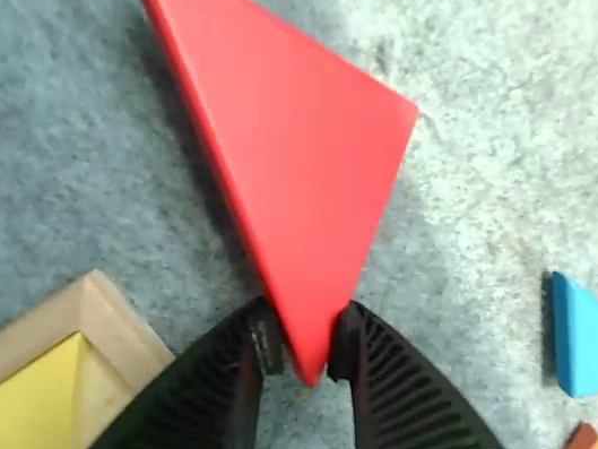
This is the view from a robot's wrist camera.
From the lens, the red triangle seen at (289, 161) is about 3.9 inches away.
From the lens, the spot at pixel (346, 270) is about 4.5 inches away.
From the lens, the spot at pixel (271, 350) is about 4.3 inches away.
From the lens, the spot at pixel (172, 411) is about 3.4 inches away.
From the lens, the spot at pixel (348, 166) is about 4.3 inches away.
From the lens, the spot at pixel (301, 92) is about 3.8 inches away.
